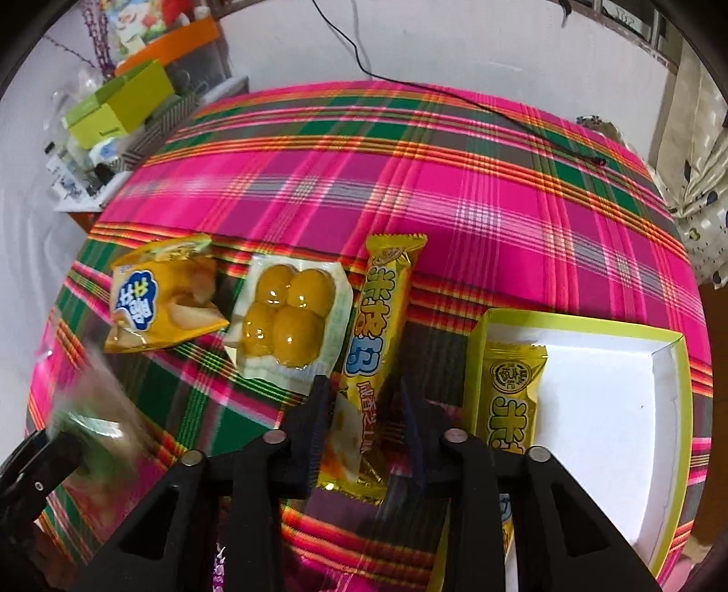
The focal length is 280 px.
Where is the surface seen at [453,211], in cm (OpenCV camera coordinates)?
(6.2, -6.7, 17.7)

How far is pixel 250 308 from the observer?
0.142 m

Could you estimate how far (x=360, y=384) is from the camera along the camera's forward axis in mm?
113

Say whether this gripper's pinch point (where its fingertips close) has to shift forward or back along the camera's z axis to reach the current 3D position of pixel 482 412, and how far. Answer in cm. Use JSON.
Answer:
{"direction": "back", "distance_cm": 2.9}

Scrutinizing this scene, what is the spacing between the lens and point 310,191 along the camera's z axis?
0.658 feet

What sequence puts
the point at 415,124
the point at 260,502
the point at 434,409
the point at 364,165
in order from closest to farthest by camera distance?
1. the point at 260,502
2. the point at 434,409
3. the point at 364,165
4. the point at 415,124

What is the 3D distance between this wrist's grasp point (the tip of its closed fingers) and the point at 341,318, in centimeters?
3.7

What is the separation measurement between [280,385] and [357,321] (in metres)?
0.052

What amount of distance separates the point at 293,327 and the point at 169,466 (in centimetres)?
12.3

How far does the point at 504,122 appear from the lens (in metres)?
0.234

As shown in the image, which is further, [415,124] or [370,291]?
[415,124]

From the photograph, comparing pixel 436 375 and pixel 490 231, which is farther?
pixel 490 231

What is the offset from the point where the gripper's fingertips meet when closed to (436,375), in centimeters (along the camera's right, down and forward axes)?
(3.5, -0.4, 0.4)

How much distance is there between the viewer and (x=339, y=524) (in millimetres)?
105

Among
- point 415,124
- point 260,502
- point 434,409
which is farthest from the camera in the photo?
point 415,124

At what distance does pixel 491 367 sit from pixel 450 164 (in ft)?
0.560

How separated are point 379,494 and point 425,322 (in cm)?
8.8

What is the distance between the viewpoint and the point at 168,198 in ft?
0.767

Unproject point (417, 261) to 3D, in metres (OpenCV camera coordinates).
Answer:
(0.032, -0.028, 0.162)

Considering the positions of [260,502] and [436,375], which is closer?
[260,502]

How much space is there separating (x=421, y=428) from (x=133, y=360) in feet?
0.665

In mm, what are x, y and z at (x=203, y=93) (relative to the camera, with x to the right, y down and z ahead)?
(-380, -514, 433)

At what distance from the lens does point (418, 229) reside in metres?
0.172

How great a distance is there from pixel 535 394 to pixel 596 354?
0.205 ft

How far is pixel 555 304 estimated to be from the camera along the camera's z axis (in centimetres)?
14.0

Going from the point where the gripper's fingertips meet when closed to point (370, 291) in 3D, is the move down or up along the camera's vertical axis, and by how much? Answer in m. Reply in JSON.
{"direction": "up", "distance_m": 0.045}

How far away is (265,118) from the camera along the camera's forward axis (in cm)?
28.2
